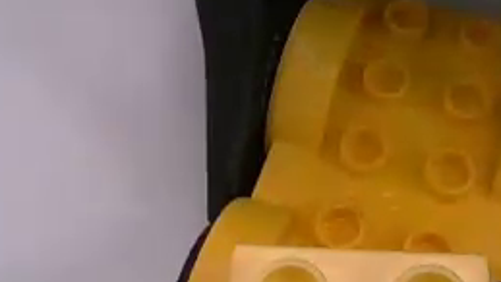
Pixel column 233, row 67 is 36 millimeters above the table.
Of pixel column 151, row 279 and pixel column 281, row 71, pixel column 281, row 71 is higher.
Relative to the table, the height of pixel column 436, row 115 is 27 millimeters.
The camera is 147 millimeters above the table.
